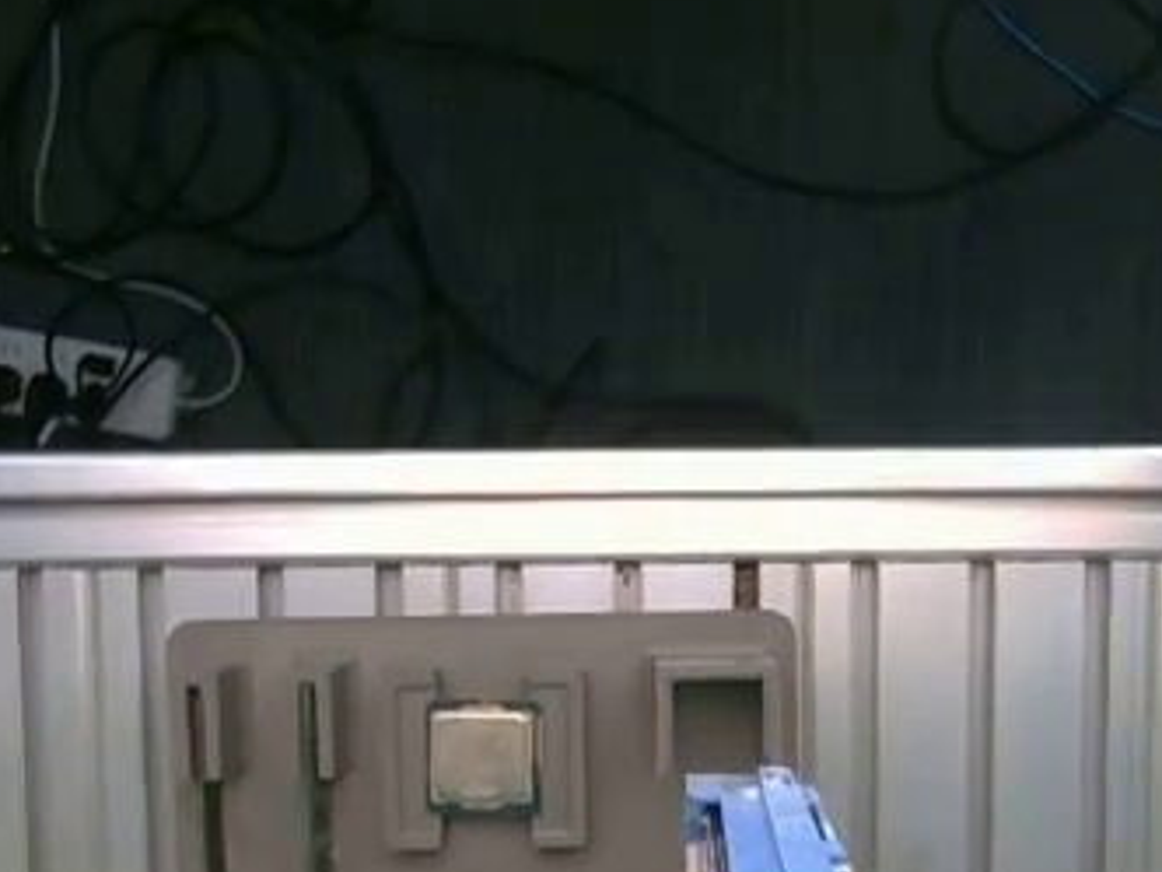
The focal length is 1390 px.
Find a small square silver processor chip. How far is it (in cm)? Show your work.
Location: (477, 740)
Endpoints: (428, 758), (537, 758)
Size in the image = 537 - 428 = 109 px
Real size ~ 3.5 cm
Distance = focal length * real size / size in the image = 1390 * 3.5 / 109 = 44.6 cm
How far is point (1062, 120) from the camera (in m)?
1.250
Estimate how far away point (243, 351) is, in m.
1.249
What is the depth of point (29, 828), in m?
0.462
